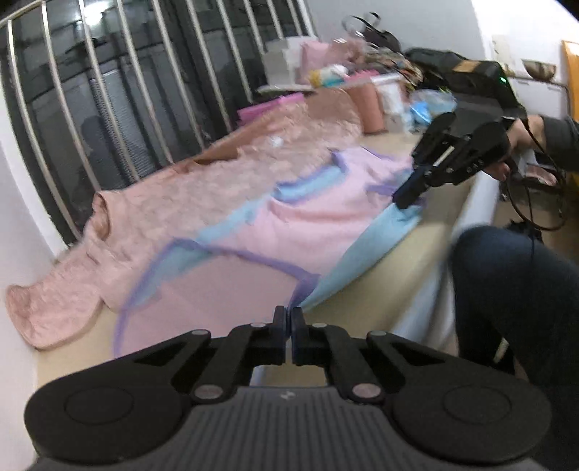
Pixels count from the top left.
Query: what is distance of the pink garment seen at (308, 221) to the camera
Options: 35 cm | 5 cm | 19 cm | 10 cm
Result: 35 cm
Query: What's the straight distance from the peach blanket seen at (203, 188) over to the pink garment seen at (308, 221)?
Options: 7 cm | 16 cm | 35 cm | 3 cm
Result: 35 cm
Query: What's the camera-distance offset of the peach blanket seen at (203, 188) beyond point (284, 263)?
Options: 75 cm | 48 cm | 31 cm | 20 cm
Result: 31 cm
Query: Find the difference in distance from the camera, point (275, 45) versus point (363, 38).
Options: 32 cm | 19 cm
Result: 19 cm
Query: what depth is point (409, 224) at
Options: 28 cm | 13 cm
Result: 28 cm
